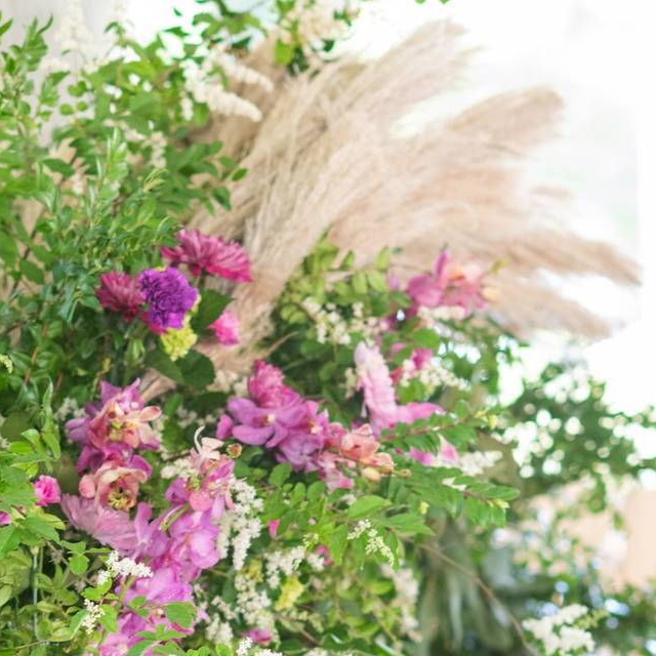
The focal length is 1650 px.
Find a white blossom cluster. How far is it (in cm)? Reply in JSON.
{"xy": [240, 523], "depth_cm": 144.3}
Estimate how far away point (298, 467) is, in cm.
153.4
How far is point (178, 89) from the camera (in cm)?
175.5
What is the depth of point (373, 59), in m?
1.850
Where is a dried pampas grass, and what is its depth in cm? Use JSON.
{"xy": [402, 186], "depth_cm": 177.7}
